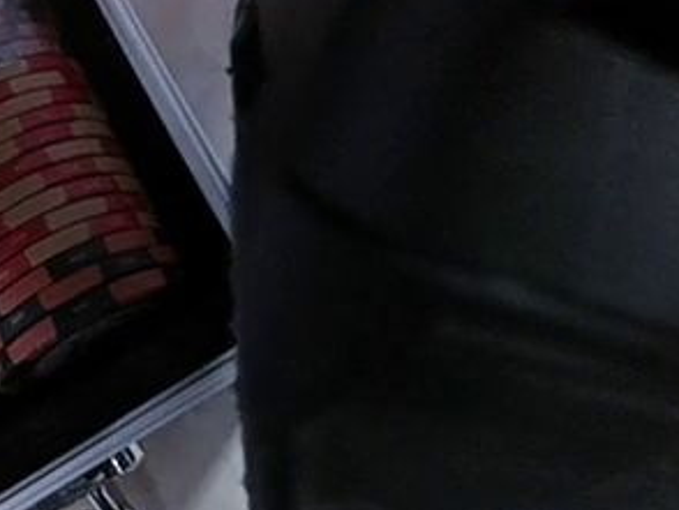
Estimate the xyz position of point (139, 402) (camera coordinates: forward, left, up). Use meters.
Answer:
(0.129, 0.033, -0.024)

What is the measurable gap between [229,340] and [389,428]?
9.7cm

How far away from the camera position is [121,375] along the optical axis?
0.426 feet

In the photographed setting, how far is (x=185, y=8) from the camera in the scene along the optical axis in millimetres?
169

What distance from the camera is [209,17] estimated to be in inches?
6.67

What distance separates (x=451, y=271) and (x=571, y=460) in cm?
1.2

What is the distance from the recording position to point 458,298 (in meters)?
0.032

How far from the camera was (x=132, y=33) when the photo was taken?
0.445 ft

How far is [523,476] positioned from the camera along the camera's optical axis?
0.124ft

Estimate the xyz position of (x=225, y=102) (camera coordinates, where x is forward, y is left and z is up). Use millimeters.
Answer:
(168, 24, 32)

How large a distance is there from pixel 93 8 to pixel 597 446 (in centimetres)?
12.6

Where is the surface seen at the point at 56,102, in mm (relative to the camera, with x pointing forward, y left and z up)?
(129, 47, 26)

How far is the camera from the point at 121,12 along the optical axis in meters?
0.136

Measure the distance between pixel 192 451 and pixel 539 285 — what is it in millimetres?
142

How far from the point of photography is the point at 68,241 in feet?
0.400

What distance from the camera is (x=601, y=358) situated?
0.108ft
